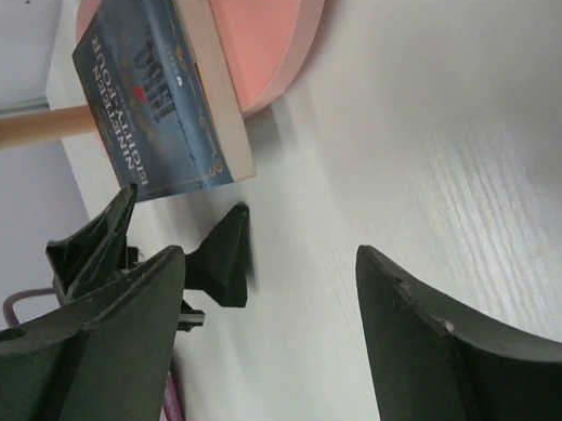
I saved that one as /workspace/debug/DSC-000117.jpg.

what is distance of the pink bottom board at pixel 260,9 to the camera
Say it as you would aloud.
twenty centimetres

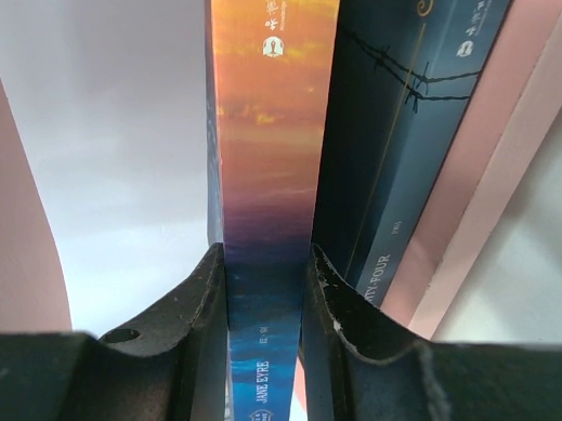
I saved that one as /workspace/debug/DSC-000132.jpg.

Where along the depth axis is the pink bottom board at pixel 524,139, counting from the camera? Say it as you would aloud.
eleven centimetres

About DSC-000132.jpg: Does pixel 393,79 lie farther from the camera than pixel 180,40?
no

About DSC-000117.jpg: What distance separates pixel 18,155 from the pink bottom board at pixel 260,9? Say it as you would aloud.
seventy-nine centimetres

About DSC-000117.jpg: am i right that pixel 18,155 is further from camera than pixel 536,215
yes

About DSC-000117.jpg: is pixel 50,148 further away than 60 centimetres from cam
yes

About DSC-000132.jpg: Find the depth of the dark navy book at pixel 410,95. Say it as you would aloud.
ten centimetres

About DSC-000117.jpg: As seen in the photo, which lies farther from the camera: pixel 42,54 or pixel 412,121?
pixel 42,54

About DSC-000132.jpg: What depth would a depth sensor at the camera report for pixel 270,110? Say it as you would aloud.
ten centimetres

